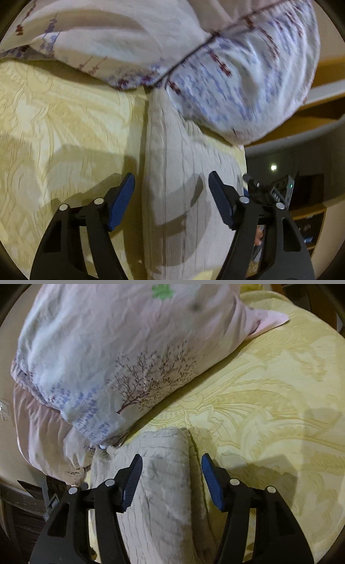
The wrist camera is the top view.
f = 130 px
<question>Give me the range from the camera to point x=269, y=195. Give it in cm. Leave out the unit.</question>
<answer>19.4</answer>
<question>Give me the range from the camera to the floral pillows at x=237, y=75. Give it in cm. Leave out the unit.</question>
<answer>13.7</answer>
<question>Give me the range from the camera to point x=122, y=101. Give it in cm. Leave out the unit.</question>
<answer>14.0</answer>
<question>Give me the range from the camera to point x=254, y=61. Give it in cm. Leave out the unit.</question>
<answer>12.0</answer>
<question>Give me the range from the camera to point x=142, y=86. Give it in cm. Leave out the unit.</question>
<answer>16.9</answer>
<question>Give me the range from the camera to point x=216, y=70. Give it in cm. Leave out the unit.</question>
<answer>13.6</answer>
